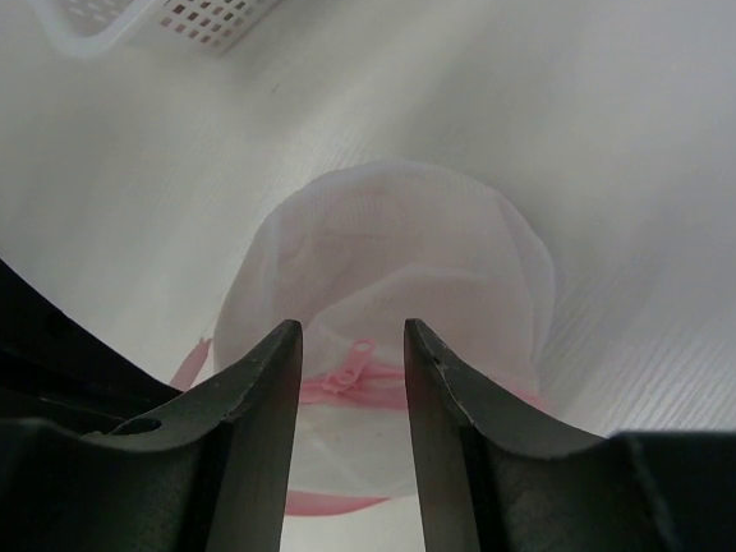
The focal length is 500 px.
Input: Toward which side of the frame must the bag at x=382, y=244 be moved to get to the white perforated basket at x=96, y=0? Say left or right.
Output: left
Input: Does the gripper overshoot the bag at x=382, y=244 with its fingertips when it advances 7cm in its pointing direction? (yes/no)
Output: no
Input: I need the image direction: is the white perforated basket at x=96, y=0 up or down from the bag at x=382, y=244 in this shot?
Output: up
